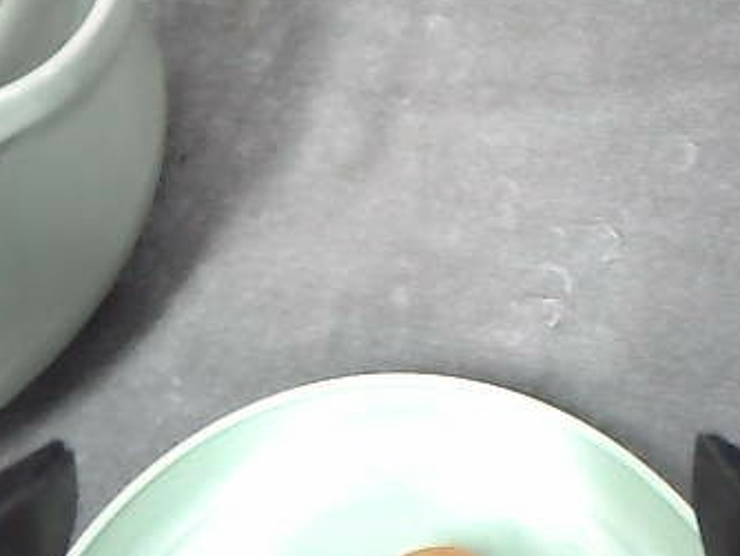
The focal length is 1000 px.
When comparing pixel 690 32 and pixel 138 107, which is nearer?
pixel 138 107

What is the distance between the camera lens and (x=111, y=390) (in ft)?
1.09

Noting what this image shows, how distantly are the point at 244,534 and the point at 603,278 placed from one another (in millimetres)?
135

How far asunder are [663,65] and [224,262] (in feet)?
0.56

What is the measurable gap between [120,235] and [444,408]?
0.12m

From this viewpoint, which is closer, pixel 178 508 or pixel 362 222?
pixel 178 508

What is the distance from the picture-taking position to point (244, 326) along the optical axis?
1.096ft

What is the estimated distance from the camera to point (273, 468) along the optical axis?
29.4 cm

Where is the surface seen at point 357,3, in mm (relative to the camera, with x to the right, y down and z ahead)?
(-5, -110, 396)

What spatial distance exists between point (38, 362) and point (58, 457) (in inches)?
7.72

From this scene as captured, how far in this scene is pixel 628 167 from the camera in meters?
0.34

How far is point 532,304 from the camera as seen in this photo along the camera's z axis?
1.039 ft

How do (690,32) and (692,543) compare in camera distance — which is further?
(690,32)

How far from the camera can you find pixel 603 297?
0.31 meters

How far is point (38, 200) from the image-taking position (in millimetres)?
274

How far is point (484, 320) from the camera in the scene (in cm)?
31.8

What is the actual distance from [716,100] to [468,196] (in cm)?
9.1

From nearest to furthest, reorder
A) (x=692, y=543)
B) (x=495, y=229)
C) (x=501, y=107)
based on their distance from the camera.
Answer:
(x=692, y=543)
(x=495, y=229)
(x=501, y=107)

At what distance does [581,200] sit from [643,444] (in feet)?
0.28

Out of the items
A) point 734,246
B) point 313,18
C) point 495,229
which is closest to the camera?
point 734,246

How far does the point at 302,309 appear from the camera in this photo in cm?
33.3

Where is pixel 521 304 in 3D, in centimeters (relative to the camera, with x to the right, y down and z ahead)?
(4.8, 0.8, 31.8)

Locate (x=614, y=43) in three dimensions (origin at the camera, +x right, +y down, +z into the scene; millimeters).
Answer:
(89, -86, 361)
